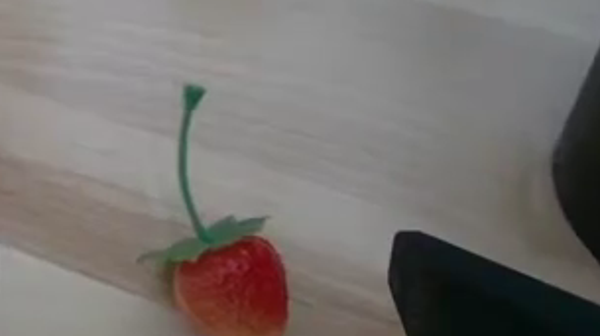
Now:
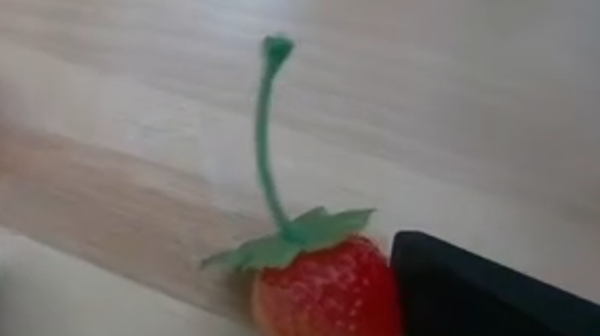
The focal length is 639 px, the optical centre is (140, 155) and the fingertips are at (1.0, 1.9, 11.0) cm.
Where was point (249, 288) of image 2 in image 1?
[172, 277]
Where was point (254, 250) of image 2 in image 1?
[178, 249]
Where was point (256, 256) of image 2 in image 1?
[178, 253]
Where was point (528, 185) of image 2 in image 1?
[403, 195]
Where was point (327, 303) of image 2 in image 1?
[227, 287]
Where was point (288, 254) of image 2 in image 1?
[199, 250]
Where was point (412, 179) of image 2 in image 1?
[315, 192]
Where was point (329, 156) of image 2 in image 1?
[248, 173]
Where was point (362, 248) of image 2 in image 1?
[257, 245]
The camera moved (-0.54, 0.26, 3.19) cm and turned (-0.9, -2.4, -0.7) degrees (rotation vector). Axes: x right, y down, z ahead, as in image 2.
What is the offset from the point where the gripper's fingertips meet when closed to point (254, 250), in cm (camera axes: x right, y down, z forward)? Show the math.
Match in image 1: (178, 249)
Lens distortion: small
Without the rotation = (178, 249) rotated by (0.9, 2.4, 0.7) degrees = (204, 240)
Disparity in x = 204 - 254 = -50 px
Pixels from centre = 204 - 140 = 64 px
Depth = (focal length · move right - pixels from centre · move ahead) / disparity = (639 · (-0.54) - 64 · 3.19) / (-50) = (-345.06 - 204.16) / (-50) = -549.22 / (-50) = 11.0 cm
Right of the camera = (x - centre x) · depth / focal length = (254 - 140) · 11.0 / 639 = 2.0 cm
Down from the camera = (y - centre y) · depth / focal length = (250 - 155) · 11.0 / 639 = 1.6 cm
From the fingertips = (right, down, depth) - fingertips = (2.0, 1.6, 11.0) - (1.0, 1.9, 11.0) = (1.0, -0.3, 0.0) cm
Would closing now pinch that exact spot? yes
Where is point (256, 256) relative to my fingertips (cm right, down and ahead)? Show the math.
Match in image 1: (178, 253)
Lens distortion: small
Without the rotation = (178, 253) rotated by (0.9, 2.4, 0.7) degrees = (204, 244)
Disparity in x = 204 - 256 = -52 px
Pixels from centre = 204 - 140 = 64 px
Depth = (focal length · move right - pixels from centre · move ahead) / disparity = (639 · (-0.54) - 64 · 3.19) / (-52) = (-345.06 - 204.16) / (-52) = -549.22 / (-52) = 10.6 cm
Right of the camera = (x - centre x) · depth / focal length = (256 - 140) · 10.6 / 639 = 1.9 cm
Down from the camera = (y - centre y) · depth / focal length = (256 - 155) · 10.6 / 639 = 1.7 cm
From the fingertips = (right, down, depth) - fingertips = (1.9, 1.7, 10.6) - (1.0, 1.9, 11.0) = (0.9, -0.2, -0.4) cm
Would closing now pinch that exact spot? yes
